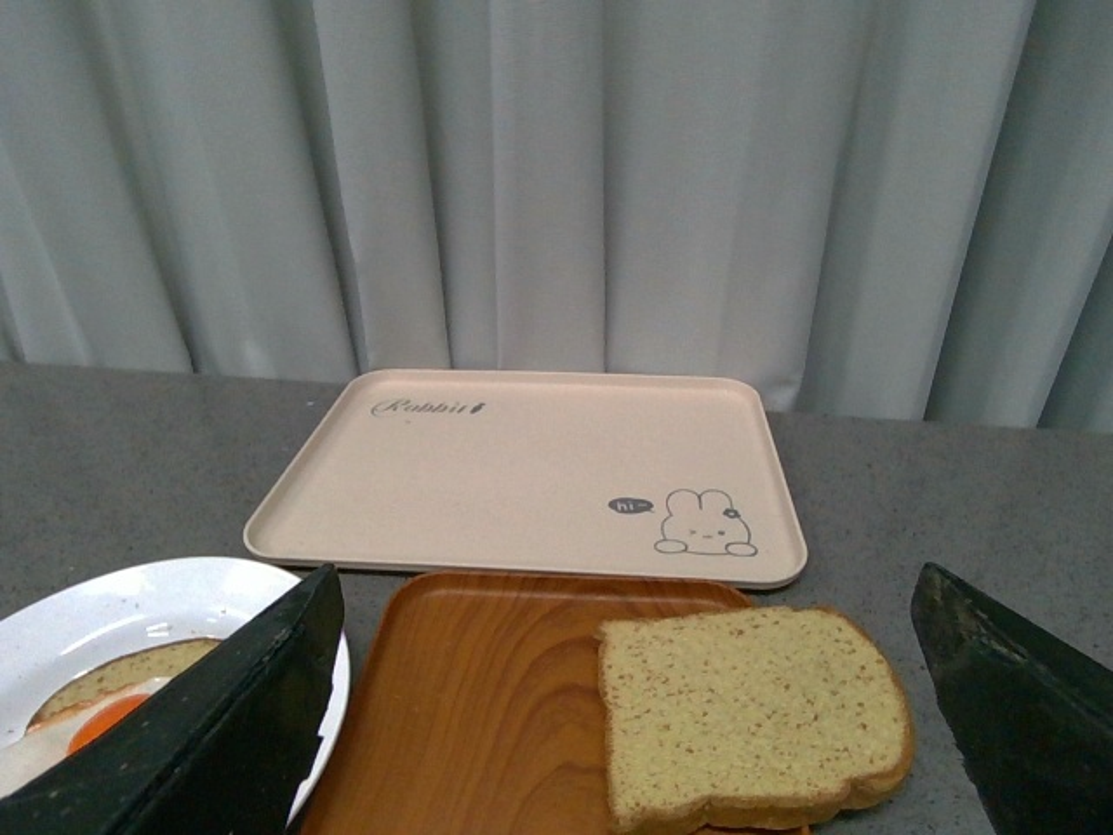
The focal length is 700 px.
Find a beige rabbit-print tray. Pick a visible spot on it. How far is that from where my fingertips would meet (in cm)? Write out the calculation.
Where the fingertips would meet: at (612, 580), depth ≈ 10.0 cm
Beige rabbit-print tray: at (512, 470), depth ≈ 54.9 cm
Forward = object depth - fingertip depth = 54.9 - 10.0 = 44.9 cm
Right of the fingertips ≈ -4.4 cm
Down from the fingertips ≈ 1.3 cm
Distance = √(forward² + right² + down²) = √(44.9² + (-4.4)² + 1.3²) = 45.1 cm
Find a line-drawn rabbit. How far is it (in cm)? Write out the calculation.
Pixel: (701, 522)
Opposite edges: (664, 520), (744, 523)
Span in pixels = √((744 - 664)² + (523 - 520)²) = 80 px
Actual span ≈ 5.6 cm
Distance = focal length × actual span / span in pixels = 700 × 5.6 / 80 = 49.0 cm
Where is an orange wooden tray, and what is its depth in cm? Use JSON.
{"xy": [473, 726], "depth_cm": 35.6}
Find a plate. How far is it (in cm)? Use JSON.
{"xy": [101, 618], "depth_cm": 40.2}
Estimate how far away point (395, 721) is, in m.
0.358
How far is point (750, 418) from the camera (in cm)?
60.6
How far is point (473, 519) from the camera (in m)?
0.502
